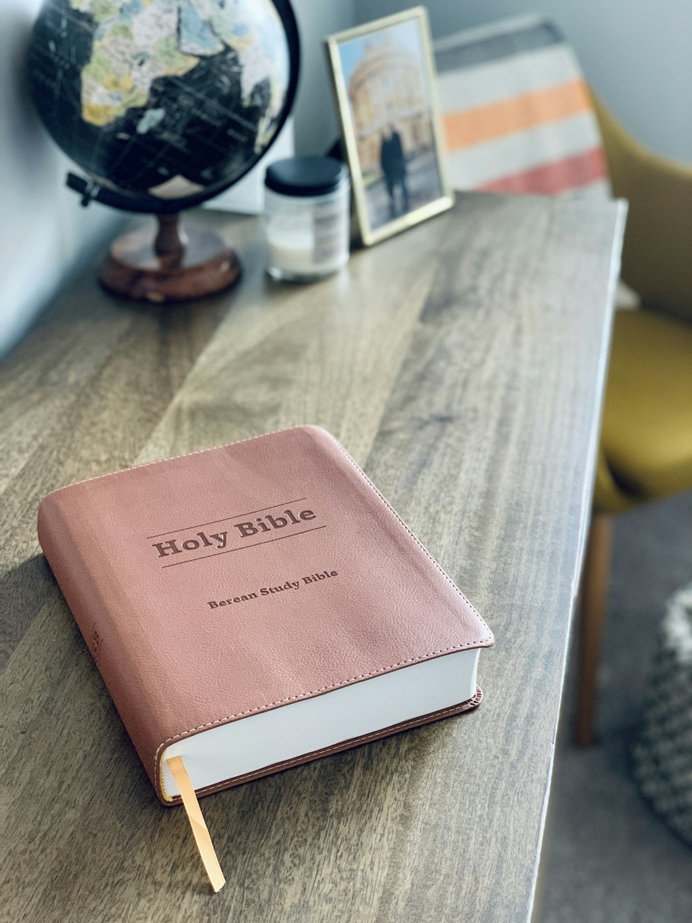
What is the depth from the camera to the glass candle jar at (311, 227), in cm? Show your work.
Edge pixels: (305, 157), (305, 281)
Actual span across the view ≈ 12.4 cm
Span in the image = 281 - 157 = 124 px
Focal length ≈ 930 px
Distance = focal length · actual span / span in the image = 930 · 12.4 / 124 = 93.0 cm
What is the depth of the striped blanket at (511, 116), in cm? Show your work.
Edge pixels: (521, 16), (521, 194)
Actual span across the view ≈ 29.0 cm
Span in the image = 194 - 16 = 178 px
Distance = focal length · actual span / span in the image = 930 · 29.0 / 178 = 151.5 cm
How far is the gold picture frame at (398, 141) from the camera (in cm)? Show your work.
Edge pixels: (374, 20), (411, 227)
Actual span across the view ≈ 23.2 cm
Span in the image = √((411 - 374)² + (227 - 20)²) = 210 px
Distance = focal length · actual span / span in the image = 930 · 23.2 / 210 = 102.7 cm
